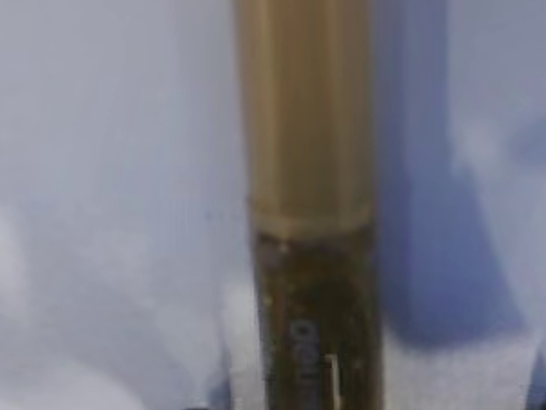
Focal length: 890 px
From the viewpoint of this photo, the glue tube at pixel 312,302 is 10 centimetres away.
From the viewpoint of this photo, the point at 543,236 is 10 centimetres away.
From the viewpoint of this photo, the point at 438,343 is 11 centimetres away.
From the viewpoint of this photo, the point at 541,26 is 9 centimetres away.
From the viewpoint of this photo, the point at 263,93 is 9 centimetres away.
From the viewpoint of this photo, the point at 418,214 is 10 centimetres away.
